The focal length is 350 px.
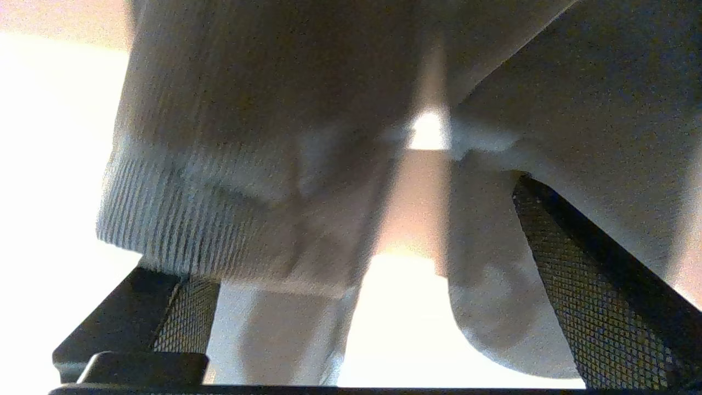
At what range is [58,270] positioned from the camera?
263mm

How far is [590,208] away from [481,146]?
4.4 cm

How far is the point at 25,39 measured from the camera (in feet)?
0.461

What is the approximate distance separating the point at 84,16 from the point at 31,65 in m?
0.032

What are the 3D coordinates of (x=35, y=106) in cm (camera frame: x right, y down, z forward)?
(-13.4, -3.8, 14.9)

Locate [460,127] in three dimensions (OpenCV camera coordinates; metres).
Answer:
(0.038, -0.024, 0.125)

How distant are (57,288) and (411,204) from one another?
29.0 centimetres

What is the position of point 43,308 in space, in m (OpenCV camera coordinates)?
(-0.243, 0.089, 0.276)

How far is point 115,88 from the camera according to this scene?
143 millimetres

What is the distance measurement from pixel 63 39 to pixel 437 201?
16.0 cm

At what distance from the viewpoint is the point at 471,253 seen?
0.133 metres

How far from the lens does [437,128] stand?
0.127m

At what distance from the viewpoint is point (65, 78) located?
143mm

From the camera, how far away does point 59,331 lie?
0.919 feet

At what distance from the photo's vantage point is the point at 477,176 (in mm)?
131

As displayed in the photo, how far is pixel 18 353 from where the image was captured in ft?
0.959
